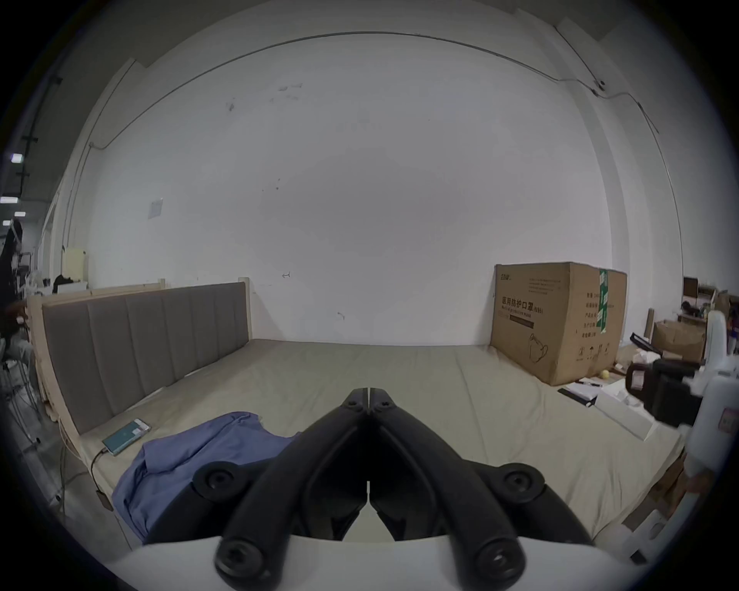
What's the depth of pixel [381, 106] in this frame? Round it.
1.08m

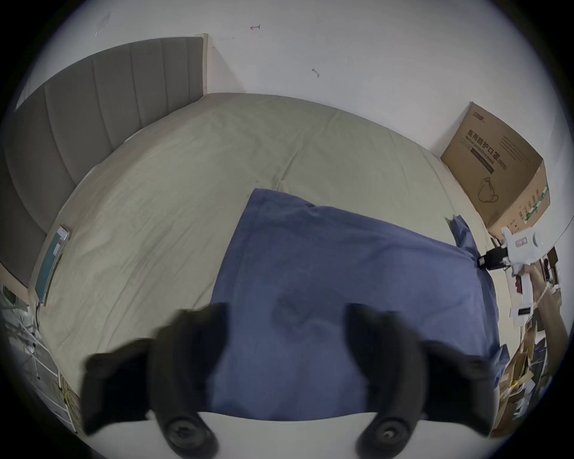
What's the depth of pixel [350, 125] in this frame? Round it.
0.54m

